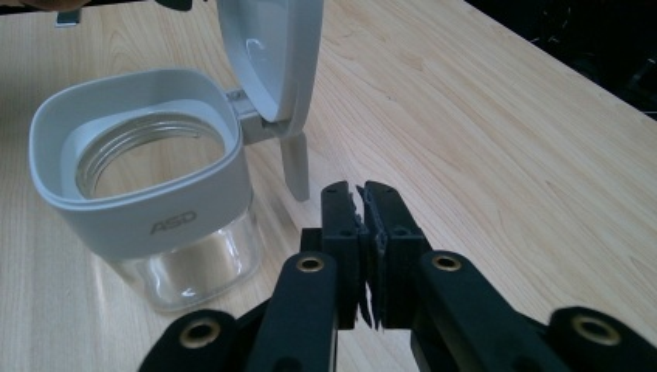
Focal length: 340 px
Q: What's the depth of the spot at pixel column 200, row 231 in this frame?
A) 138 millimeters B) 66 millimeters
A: A
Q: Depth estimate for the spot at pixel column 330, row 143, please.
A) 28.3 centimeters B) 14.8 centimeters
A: A
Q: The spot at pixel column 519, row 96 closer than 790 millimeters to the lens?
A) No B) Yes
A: B
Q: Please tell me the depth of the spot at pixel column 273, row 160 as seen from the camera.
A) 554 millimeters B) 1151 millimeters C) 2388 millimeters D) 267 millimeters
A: D
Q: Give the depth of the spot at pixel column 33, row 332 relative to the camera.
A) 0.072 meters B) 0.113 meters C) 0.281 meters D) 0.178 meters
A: D
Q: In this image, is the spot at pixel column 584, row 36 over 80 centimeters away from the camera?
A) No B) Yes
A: B
